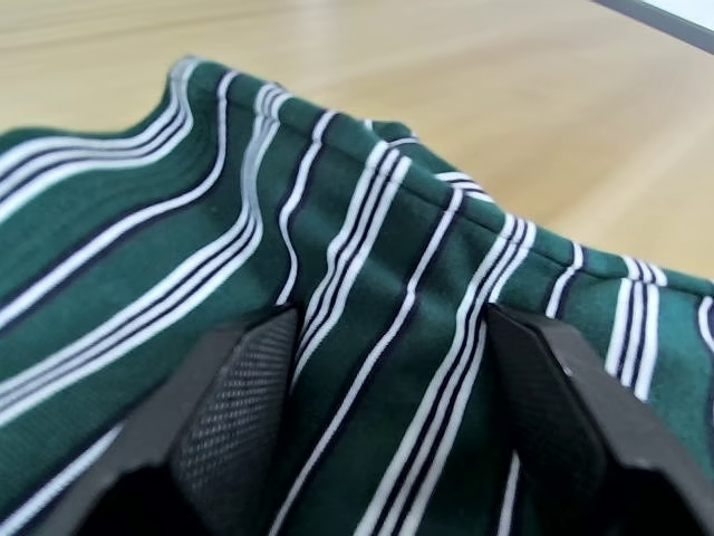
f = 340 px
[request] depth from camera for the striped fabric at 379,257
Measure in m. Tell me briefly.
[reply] About 0.10 meters from the camera.
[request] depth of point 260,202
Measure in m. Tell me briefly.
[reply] Its depth is about 0.11 meters.
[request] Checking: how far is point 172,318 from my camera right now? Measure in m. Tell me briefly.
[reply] Looks like 0.09 meters.
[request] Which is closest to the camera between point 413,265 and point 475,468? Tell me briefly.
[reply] Point 475,468, I think.
